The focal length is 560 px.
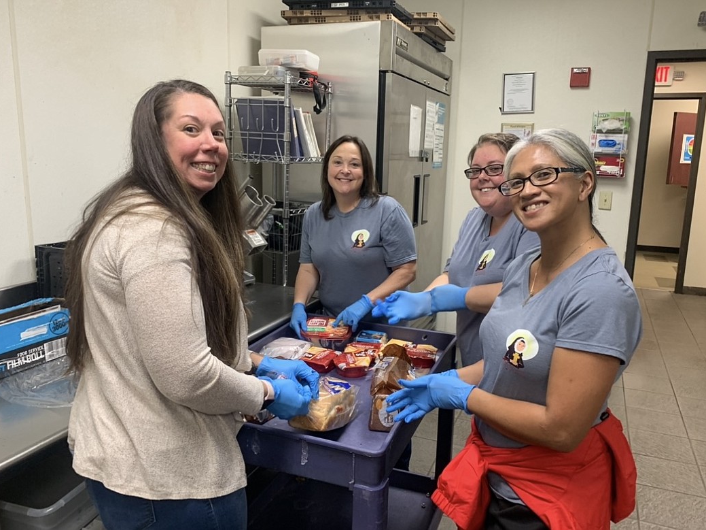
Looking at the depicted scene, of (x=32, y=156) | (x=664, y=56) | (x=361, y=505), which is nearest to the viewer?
(x=361, y=505)

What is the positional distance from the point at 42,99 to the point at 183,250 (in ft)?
4.18

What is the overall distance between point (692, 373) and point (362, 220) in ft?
9.86

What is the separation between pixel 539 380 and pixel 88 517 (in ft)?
3.94

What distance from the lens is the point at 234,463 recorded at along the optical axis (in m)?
1.15

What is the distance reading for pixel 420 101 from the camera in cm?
340

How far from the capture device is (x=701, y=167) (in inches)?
242

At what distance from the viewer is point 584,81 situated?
3858 mm

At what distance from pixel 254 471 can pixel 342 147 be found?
4.44ft

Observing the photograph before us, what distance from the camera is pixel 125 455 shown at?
1.04 m

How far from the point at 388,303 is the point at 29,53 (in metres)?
1.46

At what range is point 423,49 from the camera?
132 inches

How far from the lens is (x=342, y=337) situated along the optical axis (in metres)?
1.92

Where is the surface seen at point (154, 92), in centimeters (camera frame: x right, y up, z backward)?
(-39, 34, -110)

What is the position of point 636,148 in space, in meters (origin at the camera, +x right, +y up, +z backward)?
(1.98, 0.81, -3.87)

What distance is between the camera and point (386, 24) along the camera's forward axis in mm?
2842

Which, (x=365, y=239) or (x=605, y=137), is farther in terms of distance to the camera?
(x=605, y=137)

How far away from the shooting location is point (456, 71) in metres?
4.18

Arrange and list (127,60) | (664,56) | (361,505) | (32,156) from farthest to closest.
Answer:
(664,56)
(127,60)
(32,156)
(361,505)

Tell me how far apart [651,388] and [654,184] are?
5509 millimetres

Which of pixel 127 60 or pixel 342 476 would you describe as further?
pixel 127 60

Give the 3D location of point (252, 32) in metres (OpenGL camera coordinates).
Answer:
(-0.55, 1.28, -3.06)

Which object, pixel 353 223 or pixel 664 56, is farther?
pixel 664 56
